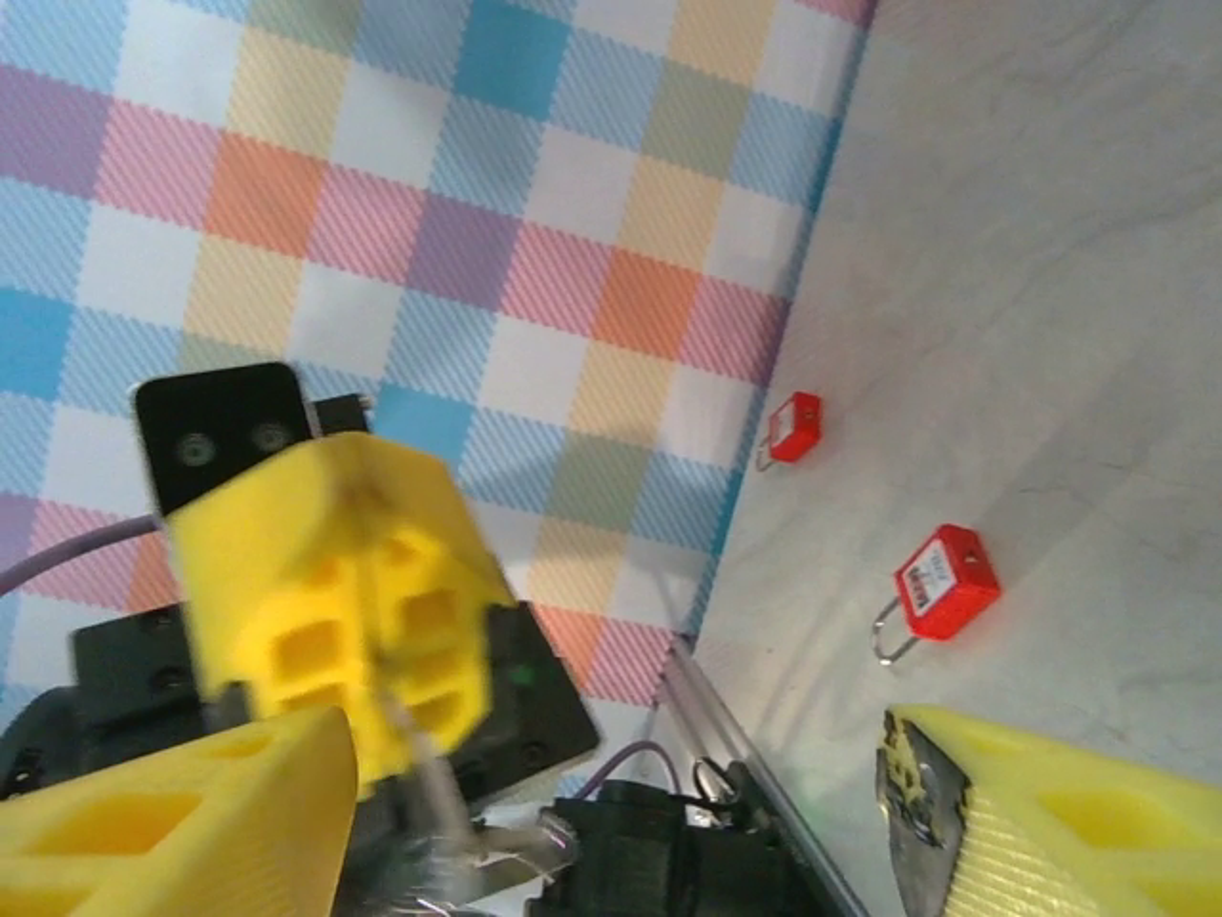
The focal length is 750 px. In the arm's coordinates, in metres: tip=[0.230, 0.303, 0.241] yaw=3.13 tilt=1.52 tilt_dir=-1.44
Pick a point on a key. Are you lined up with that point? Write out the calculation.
Key: at (424, 765)
Spot straight below the gripper: right of the image
Gap right in the image ≈ -0.045 m
Gap up in the image ≈ 0.020 m
Image right, in the arm's axes = (cos(yaw), sin(yaw)) = (cos(3.13), sin(3.13)) = (-1.000, 0.012)
Image up, in the arm's axes = (-sin(yaw), cos(yaw)) = (-0.012, -1.000)
Move = gap right × image right + gap up × image up = -0.045 × (-1.000, 0.012) + 0.020 × (-0.012, -1.000) = (0.045, -0.021) m
Target = tip + move = (0.230, 0.303) + (0.045, -0.021) = (0.275, 0.282) m
Distance to move = √(0.045² + (-0.021)²) = 0.050 m
Lined up (within 0.02 m)? 0.050 ≥ 0.02, so no
